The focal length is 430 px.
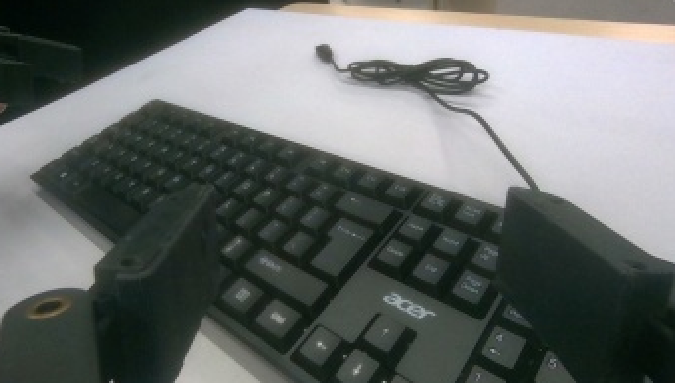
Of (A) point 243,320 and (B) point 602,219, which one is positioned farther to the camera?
(B) point 602,219

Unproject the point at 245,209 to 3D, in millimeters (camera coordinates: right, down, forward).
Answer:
(-55, 11, 255)

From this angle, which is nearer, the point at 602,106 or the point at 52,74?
the point at 52,74

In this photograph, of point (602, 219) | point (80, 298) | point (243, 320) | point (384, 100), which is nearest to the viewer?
point (80, 298)

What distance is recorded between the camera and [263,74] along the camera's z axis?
45.5 centimetres

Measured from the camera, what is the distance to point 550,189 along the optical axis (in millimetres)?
255

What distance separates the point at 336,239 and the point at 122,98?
1.196ft

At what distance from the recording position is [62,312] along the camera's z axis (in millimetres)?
61

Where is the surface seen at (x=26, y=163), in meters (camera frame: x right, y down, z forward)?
(-0.285, -0.025, 0.381)

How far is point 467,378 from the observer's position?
161 mm

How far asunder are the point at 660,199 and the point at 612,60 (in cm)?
17.6

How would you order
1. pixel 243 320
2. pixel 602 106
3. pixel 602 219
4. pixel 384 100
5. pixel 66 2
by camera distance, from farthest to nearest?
pixel 66 2, pixel 384 100, pixel 602 106, pixel 602 219, pixel 243 320

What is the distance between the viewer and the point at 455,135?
312mm

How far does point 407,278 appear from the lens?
0.20m

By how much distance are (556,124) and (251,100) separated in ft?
0.86

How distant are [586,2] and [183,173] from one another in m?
2.45

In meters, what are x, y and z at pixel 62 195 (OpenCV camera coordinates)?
(-0.201, 0.003, 0.305)

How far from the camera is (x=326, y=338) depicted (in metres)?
0.18

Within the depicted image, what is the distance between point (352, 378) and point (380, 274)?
0.05 meters

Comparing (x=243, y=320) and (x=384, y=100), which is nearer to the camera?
(x=243, y=320)

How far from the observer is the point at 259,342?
19.0 centimetres

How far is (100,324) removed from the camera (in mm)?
64

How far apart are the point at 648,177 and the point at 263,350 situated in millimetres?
231
